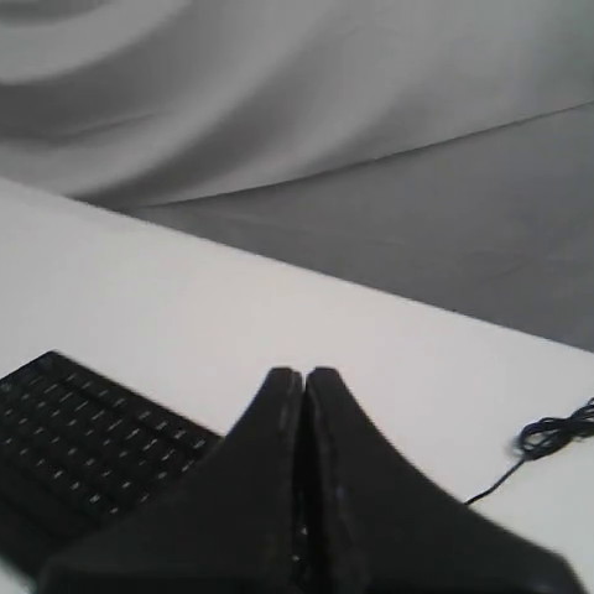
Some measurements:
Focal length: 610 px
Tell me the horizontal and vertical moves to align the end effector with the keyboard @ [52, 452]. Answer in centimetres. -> 17.4 centimetres to the left and 20.3 centimetres down
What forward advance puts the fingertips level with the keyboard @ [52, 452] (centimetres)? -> 27.3 centimetres
